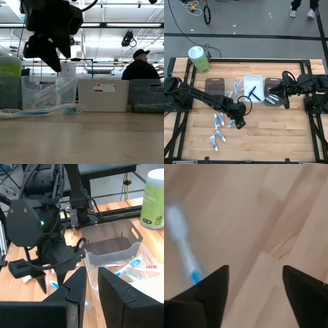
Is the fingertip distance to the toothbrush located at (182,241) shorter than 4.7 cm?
Nope.
